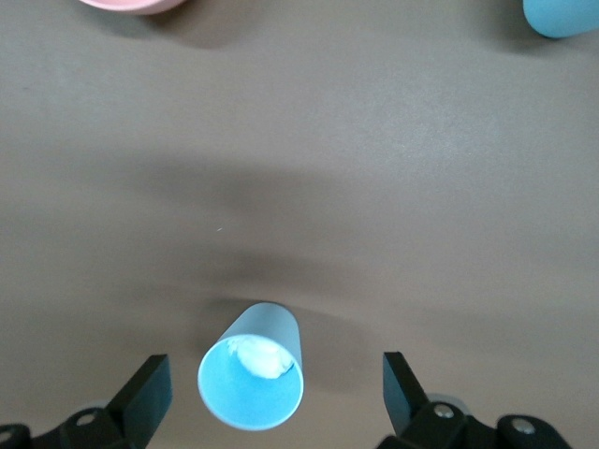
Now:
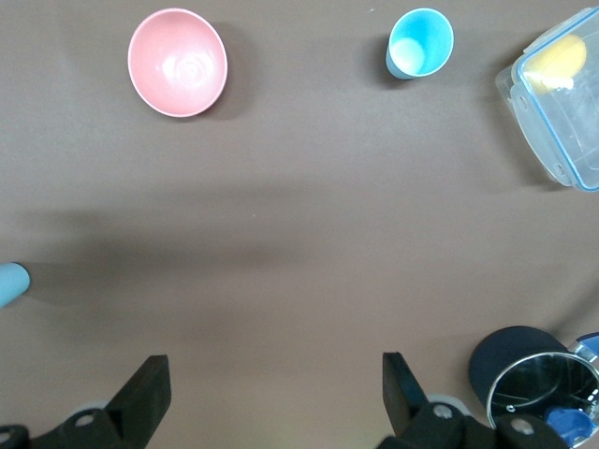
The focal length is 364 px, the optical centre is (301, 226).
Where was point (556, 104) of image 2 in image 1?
out of view
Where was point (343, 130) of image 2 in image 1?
[411, 111]
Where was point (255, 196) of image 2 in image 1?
[228, 197]
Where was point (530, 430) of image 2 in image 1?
on the gripper
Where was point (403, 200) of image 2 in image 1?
[487, 260]
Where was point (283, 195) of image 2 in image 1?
[276, 206]
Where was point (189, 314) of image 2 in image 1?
[81, 367]
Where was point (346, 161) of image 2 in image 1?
[403, 169]
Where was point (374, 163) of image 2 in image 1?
[453, 183]
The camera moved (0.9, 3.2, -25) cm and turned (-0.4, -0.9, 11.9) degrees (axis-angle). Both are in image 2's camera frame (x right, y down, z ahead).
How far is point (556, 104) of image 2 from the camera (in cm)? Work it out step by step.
Match in image 1: out of view, so can't triangulate
Depth by eye: about 45.4 cm
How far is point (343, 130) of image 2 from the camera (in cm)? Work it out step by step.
Match in image 1: (411, 111)
Lens distortion: small
With the camera's turn undone = (411, 111) rotated by (0.4, 0.9, -11.9) degrees = (391, 87)
Disparity in x = 391 - 343 = 48 px
Pixels from centre = 391 - 301 = 90 px
Depth = (focal length * move right - pixels from centre * move ahead) / disparity = (364 * 0.9 - 90 * (-25)) / 48 = (327.6 - (-2250)) / 48 = 2577.6 / 48 = 53.7 cm
